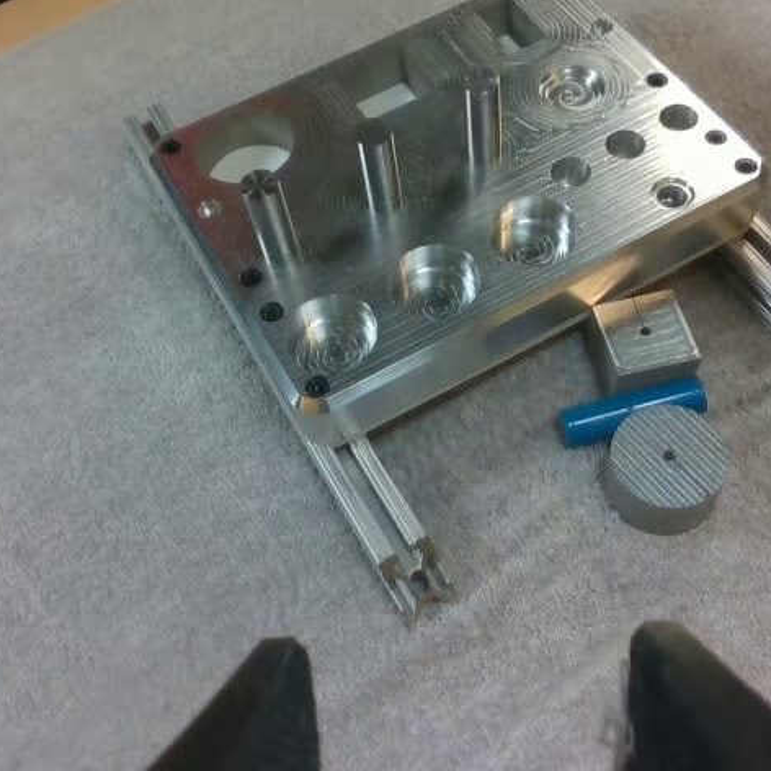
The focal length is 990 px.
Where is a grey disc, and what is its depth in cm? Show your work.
Pixel: (667, 459)
Edges: (639, 528), (690, 410)
Apparent size = sqrt((690 - 639)**2 + (528 - 410)**2) = 129 px
Real size ~ 5.6 cm
Depth = focal length * real size / apparent size = 990 * 5.6 / 129 = 43.0 cm
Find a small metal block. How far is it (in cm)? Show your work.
Pixel: (642, 345)
Edges: (591, 353), (689, 330)
Apparent size = sqrt((689 - 591)**2 + (353 - 330)**2) = 101 px
Real size ~ 4.6 cm
Depth = focal length * real size / apparent size = 990 * 4.6 / 101 = 45.1 cm
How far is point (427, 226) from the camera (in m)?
0.458
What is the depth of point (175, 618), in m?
0.432
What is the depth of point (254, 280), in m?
0.451
